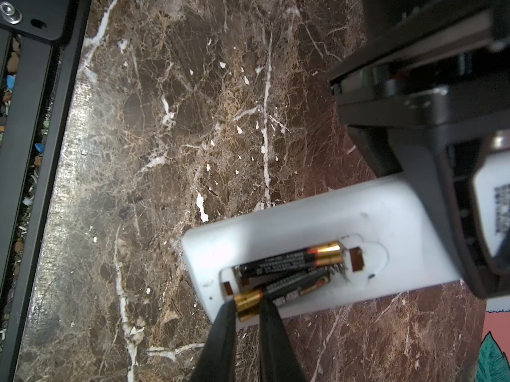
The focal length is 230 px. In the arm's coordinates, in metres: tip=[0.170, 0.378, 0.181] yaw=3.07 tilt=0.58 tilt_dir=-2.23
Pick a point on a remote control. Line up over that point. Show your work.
Remote control: at (329, 220)
Where the gripper would land: (242, 315)
Gap right in the image: about 0.032 m
Gap up in the image: about 0.036 m
Image right, in the arm's axes = (cos(yaw), sin(yaw)) = (cos(3.07), sin(3.07)) = (-0.997, 0.072)
Image up, in the arm's axes = (-sin(yaw), cos(yaw)) = (-0.072, -0.997)
Move = gap right * image right + gap up * image up = 0.032 * (-0.997, 0.072) + 0.036 * (-0.072, -0.997) = (-0.034, -0.034) m
Goal = tip + move = (0.170, 0.378) + (-0.034, -0.034) = (0.136, 0.344) m
Length of the move = sqrt((-0.034)^2 + (-0.034)^2) = 0.048 m
Already lined up (within 0.02 m)? 0.048 >= 0.02, so no
